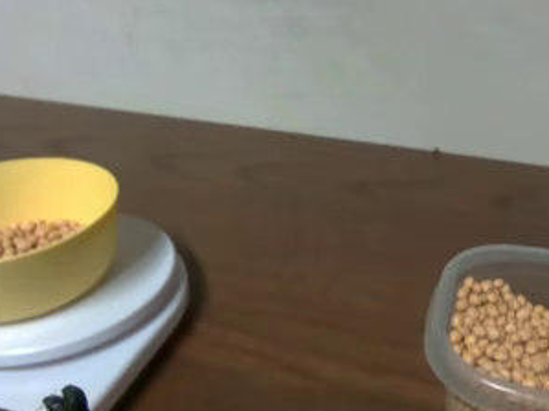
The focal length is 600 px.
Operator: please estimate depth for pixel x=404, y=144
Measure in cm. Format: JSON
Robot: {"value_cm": 61.4}
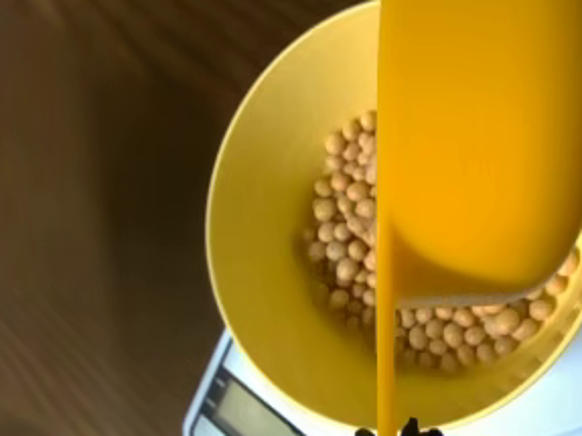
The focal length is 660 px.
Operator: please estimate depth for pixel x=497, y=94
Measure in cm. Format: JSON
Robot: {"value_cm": 9.3}
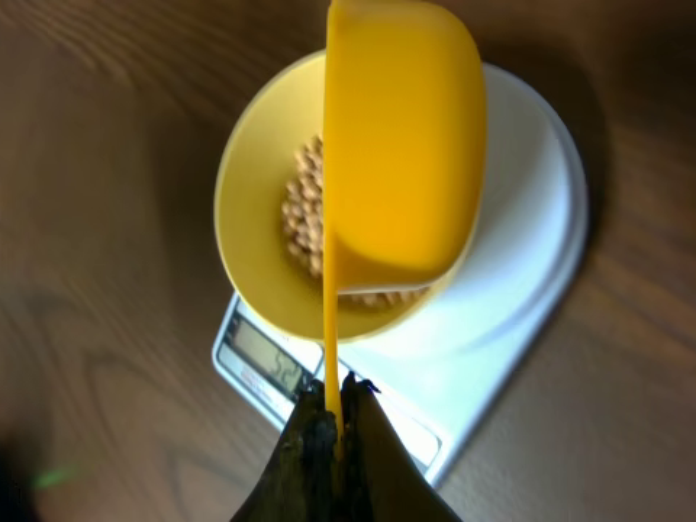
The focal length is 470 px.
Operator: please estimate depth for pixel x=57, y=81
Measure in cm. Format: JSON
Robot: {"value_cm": 43.0}
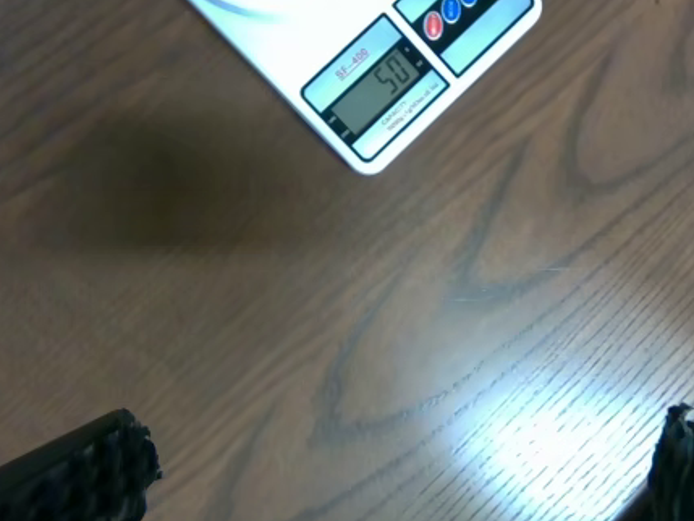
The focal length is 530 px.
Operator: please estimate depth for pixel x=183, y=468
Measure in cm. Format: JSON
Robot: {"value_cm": 30.9}
